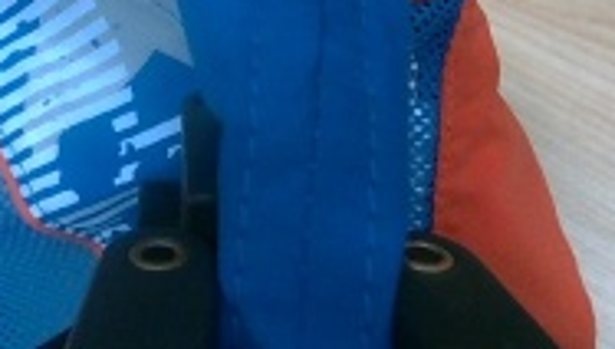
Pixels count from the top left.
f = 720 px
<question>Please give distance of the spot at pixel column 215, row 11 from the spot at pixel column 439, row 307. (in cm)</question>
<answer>~4.2 cm</answer>
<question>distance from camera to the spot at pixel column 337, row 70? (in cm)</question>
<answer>8.5 cm from the camera.</answer>
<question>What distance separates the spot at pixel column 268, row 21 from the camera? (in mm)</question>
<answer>Around 85 mm.</answer>
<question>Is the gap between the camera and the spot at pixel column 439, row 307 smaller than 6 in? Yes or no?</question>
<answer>yes</answer>
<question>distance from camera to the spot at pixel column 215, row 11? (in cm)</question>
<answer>The spot at pixel column 215, row 11 sits about 8.6 cm away.</answer>
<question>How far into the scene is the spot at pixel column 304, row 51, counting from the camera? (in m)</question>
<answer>Somewhere near 0.084 m.</answer>
